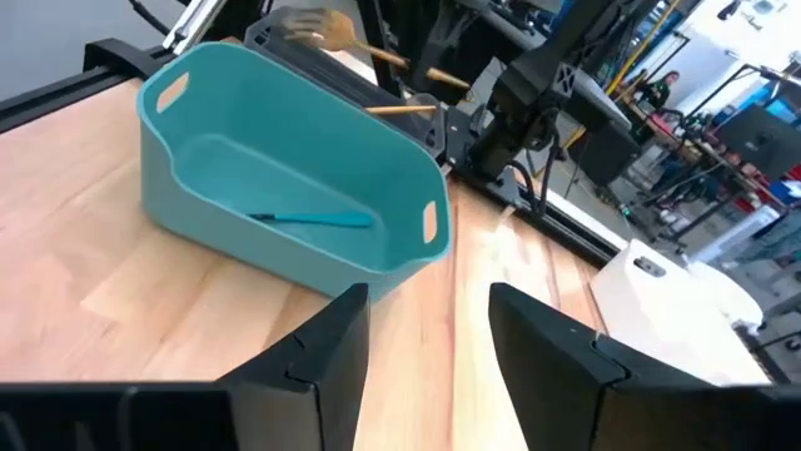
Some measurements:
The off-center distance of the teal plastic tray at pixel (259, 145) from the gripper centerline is 5 inches left.
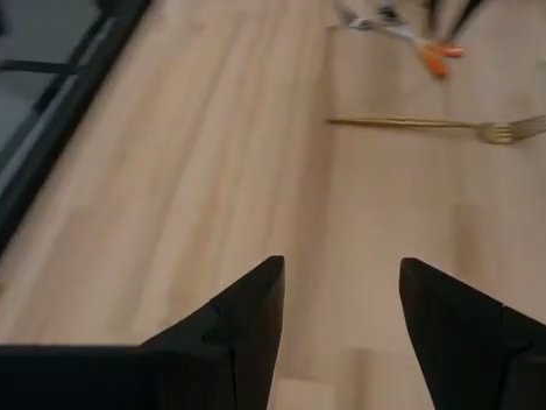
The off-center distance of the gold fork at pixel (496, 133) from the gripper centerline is 7 inches right.
